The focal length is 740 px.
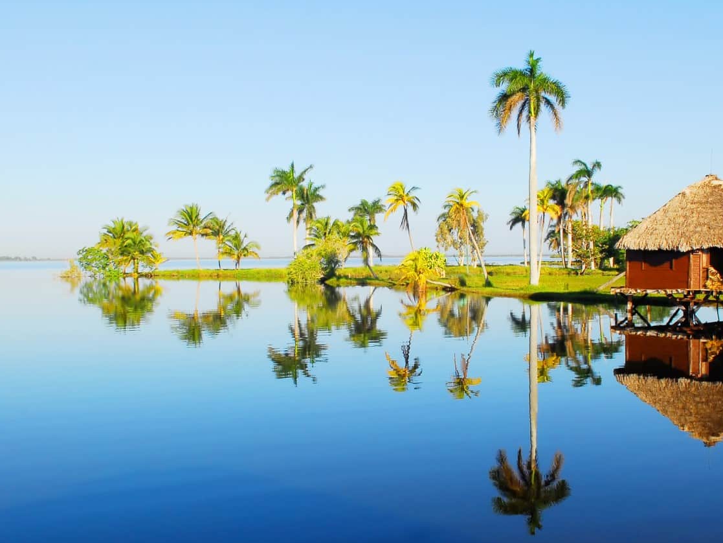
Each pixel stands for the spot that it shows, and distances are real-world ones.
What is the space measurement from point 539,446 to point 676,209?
24.5 metres

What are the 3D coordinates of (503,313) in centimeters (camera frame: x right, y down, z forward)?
(787, 231, 4053)

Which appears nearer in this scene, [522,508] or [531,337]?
[522,508]

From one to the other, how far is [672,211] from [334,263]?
45885 mm

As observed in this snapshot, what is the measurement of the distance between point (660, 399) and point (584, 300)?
1131 inches

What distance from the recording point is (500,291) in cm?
5434

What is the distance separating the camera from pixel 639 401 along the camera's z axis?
17.6 m

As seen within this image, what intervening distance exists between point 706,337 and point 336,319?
18088 millimetres

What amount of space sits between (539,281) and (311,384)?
129ft

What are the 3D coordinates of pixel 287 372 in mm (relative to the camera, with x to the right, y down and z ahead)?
(-2214, 3065, 22618)

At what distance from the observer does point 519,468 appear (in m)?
12.4

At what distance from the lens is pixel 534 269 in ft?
174

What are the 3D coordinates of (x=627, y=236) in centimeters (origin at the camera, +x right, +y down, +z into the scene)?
(1313, -171, 3583)

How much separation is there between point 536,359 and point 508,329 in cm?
881

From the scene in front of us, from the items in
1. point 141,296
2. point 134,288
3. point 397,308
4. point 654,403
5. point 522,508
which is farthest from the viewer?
point 134,288

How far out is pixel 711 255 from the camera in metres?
33.6

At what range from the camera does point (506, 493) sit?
11.1 metres

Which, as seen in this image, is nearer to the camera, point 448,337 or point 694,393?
point 694,393

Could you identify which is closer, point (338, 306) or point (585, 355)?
point (585, 355)

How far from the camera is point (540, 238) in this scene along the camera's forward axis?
6887 centimetres

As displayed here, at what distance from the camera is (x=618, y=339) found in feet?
95.1

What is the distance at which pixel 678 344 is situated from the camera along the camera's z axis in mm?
27076

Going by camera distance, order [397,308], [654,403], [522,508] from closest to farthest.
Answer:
1. [522,508]
2. [654,403]
3. [397,308]
